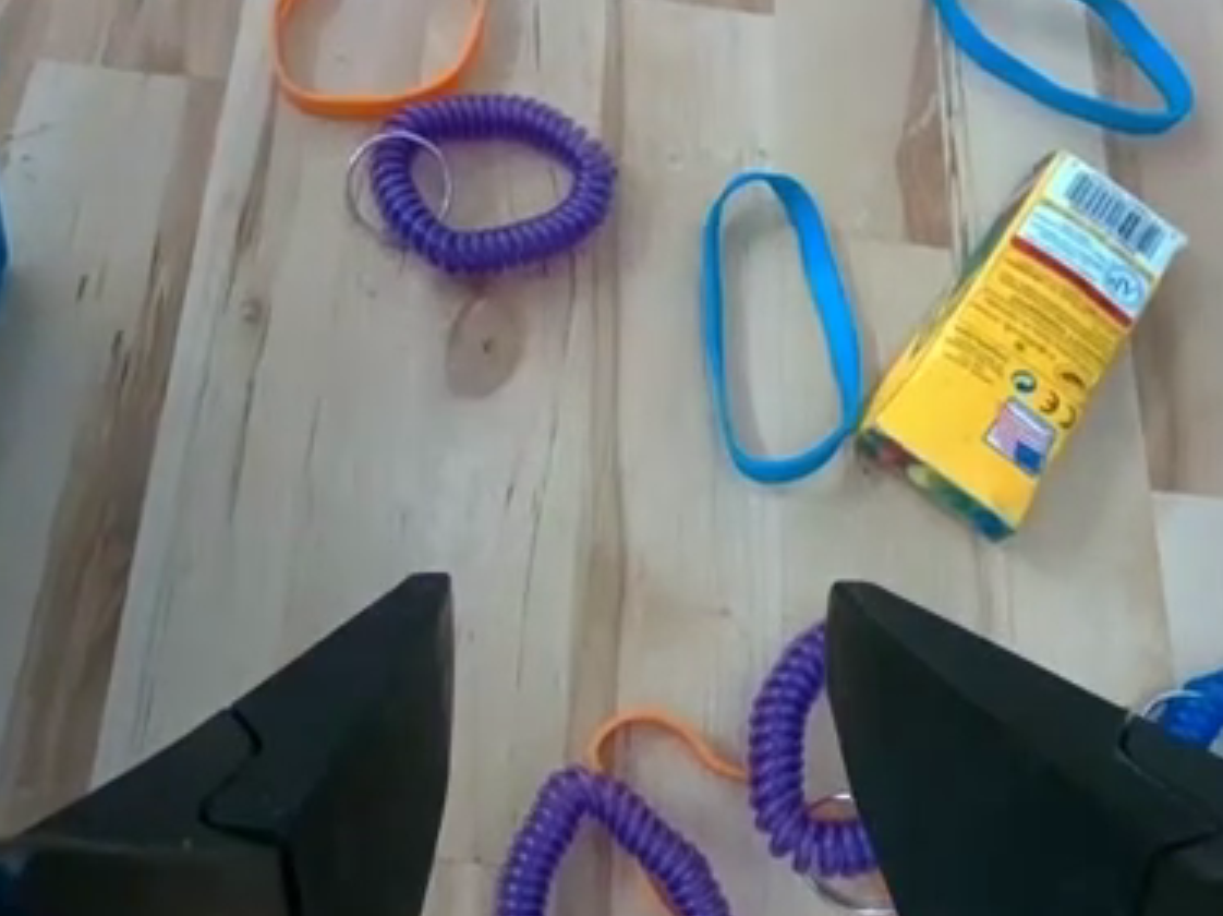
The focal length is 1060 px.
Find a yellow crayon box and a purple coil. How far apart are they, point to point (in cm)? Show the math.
Yellow crayon box: pixel (1012, 351), depth ≈ 23.3 cm
Purple coil: pixel (459, 119), depth ≈ 24.4 cm
Offset across the image ≈ 13.4 cm
Depth offset = 24.4 − 23.3 = 1.1 cm
Total distance = √(offset across the image² + depth offset²) = √(13.4² + 1.1²) = 13.4 cm
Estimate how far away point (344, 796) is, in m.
0.068
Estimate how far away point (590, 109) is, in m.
0.256
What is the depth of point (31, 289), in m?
0.224
